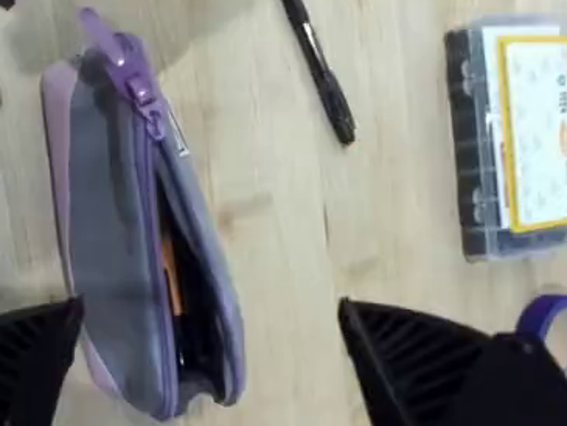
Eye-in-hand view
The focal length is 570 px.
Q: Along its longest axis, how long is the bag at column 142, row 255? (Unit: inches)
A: 8.6
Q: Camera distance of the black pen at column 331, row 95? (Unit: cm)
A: 42.6
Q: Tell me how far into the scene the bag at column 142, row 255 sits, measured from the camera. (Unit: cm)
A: 29.6
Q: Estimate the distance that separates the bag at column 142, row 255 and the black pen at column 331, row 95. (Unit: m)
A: 0.219
